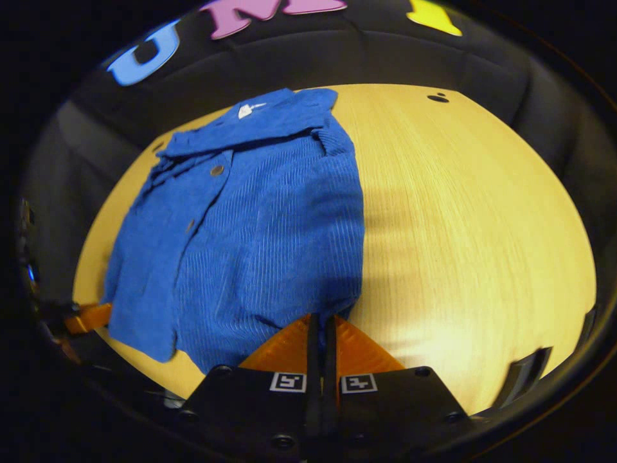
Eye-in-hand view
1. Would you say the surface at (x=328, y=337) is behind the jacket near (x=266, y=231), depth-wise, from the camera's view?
no
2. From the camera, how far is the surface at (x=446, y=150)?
22 centimeters
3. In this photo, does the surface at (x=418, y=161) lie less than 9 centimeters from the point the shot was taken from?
no
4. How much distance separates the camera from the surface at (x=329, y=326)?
12 centimeters
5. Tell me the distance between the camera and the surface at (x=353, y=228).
17 centimeters
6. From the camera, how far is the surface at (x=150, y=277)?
19 centimeters
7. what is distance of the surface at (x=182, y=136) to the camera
36 centimeters
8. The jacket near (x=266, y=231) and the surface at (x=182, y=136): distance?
39 centimeters
